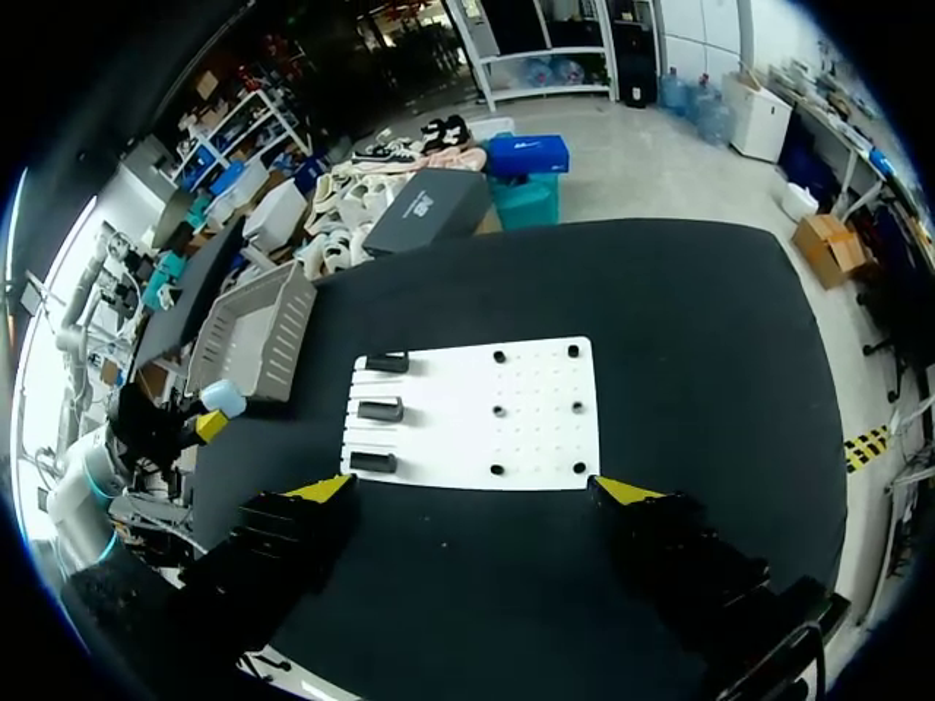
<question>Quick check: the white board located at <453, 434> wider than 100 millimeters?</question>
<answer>yep</answer>
